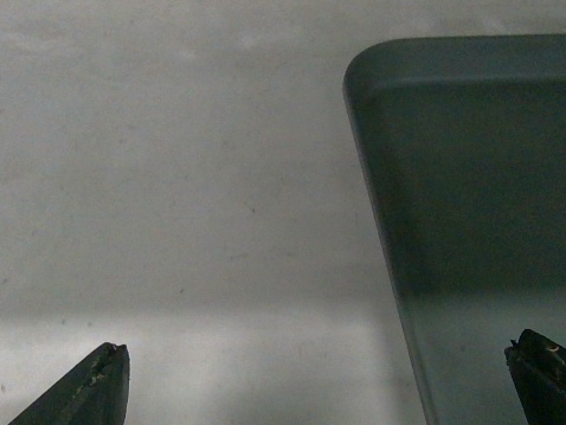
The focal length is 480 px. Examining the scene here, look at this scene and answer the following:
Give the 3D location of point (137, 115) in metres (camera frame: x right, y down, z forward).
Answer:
(-0.061, -0.040, 0.200)

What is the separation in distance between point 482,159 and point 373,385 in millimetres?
101

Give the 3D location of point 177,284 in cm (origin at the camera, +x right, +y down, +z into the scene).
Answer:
(-3.3, 2.2, 14.6)

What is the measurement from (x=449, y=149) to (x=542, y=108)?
0.180 ft

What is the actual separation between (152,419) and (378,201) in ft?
0.321

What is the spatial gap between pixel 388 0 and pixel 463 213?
0.155 m

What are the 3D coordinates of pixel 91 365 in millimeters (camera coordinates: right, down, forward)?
(-34, 27, 83)

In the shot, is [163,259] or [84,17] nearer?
[163,259]

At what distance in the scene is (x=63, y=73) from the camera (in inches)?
8.62

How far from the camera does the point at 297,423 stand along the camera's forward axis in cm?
11.9

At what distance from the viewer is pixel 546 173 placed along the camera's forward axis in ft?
0.594

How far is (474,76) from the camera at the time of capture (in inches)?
8.41

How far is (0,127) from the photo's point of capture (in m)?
0.195

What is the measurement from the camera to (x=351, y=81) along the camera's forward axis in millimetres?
197

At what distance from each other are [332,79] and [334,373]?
0.141 meters

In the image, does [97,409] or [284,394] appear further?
[284,394]

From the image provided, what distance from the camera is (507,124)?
7.79 inches

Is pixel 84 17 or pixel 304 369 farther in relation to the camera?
pixel 84 17

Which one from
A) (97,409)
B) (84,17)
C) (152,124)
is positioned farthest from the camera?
(84,17)

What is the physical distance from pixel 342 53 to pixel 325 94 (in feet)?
0.108

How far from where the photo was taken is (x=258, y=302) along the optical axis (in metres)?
0.143

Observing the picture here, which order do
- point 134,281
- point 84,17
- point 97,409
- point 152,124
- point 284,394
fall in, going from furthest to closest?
1. point 84,17
2. point 152,124
3. point 134,281
4. point 284,394
5. point 97,409

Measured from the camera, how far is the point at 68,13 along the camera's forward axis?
9.90 inches
